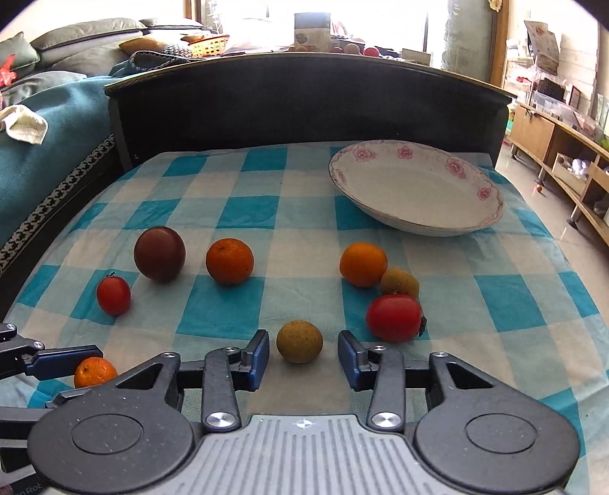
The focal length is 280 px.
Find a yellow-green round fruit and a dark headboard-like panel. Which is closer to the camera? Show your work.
Yellow-green round fruit: pixel (299, 340), depth ≈ 15.2 cm
Dark headboard-like panel: pixel (305, 98), depth ≈ 32.7 cm
Depths: 15.2 < 32.7
Closer: yellow-green round fruit
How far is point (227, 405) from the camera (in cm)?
6.2
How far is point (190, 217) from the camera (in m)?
0.263
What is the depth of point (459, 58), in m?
1.781
